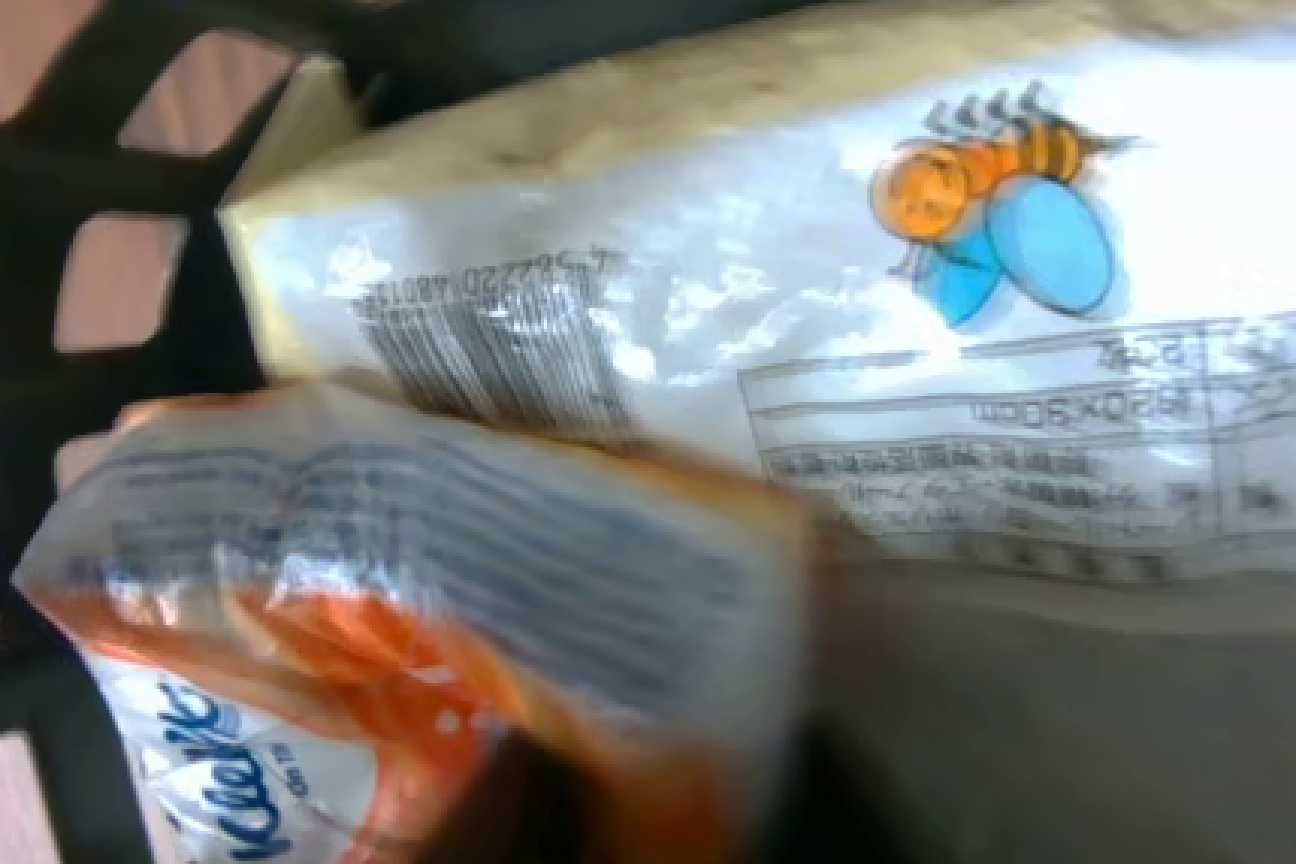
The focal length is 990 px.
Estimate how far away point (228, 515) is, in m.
0.090
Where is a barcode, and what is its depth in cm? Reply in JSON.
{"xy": [484, 345], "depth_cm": 8.5}
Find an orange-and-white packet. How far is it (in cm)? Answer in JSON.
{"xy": [385, 638], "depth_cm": 8.4}
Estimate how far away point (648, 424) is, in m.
0.081
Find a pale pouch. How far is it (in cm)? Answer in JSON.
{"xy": [1095, 394], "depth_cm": 6.7}
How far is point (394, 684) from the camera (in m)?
0.088
